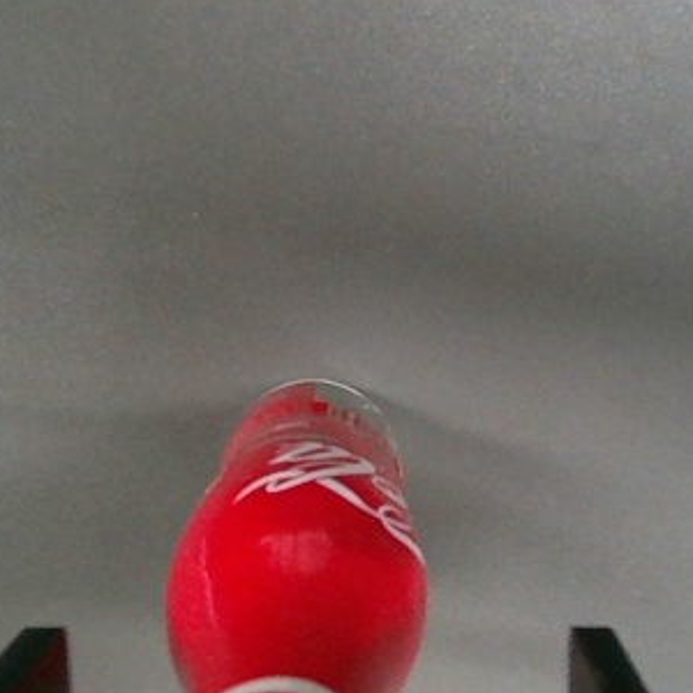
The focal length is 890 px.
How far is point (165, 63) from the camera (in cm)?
26.0
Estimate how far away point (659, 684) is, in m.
0.29
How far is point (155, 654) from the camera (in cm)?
28.1
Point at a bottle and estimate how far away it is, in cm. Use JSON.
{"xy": [299, 567], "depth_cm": 15.4}
